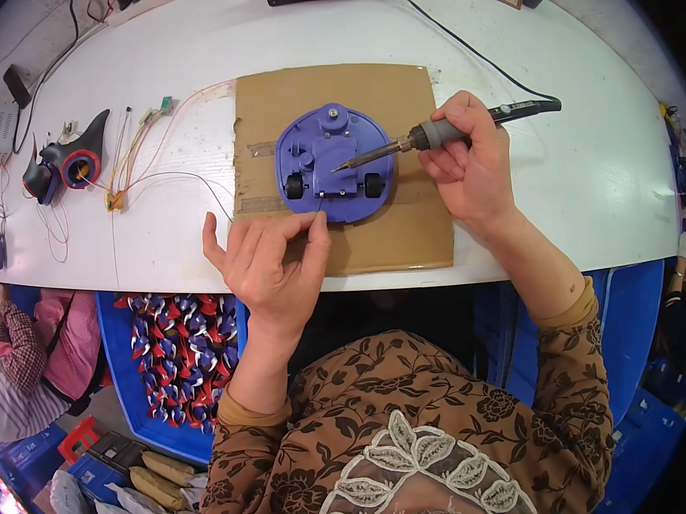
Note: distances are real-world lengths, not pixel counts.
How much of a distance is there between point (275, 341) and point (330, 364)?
0.155 m

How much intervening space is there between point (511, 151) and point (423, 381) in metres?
0.300

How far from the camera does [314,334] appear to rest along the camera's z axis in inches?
19.04

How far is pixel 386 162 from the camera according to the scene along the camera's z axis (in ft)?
0.755

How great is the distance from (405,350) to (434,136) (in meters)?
0.273

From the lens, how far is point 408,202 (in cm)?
24.9

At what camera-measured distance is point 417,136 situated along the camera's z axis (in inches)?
6.83

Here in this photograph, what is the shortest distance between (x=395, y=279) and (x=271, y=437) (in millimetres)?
233

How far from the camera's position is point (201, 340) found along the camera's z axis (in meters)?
0.521

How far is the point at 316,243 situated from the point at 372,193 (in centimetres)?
7.1

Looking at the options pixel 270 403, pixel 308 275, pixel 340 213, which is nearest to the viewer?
pixel 308 275

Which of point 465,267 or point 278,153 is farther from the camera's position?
point 465,267

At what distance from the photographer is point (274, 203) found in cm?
24.3

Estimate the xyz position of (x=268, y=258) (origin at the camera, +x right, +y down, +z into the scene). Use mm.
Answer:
(-52, 1, 181)

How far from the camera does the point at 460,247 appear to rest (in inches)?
10.32

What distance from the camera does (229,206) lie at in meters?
0.248

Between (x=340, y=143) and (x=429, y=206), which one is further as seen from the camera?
(x=429, y=206)

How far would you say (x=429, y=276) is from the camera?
0.865 feet

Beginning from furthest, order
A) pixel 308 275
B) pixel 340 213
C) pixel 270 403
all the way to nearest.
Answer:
pixel 270 403, pixel 340 213, pixel 308 275

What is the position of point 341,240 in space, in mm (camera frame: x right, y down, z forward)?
(-1, -16, 251)

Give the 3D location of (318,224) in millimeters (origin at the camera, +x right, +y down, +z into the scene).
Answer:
(-20, -27, 211)

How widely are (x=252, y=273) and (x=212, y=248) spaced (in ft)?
0.214

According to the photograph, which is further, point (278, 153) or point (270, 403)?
point (270, 403)
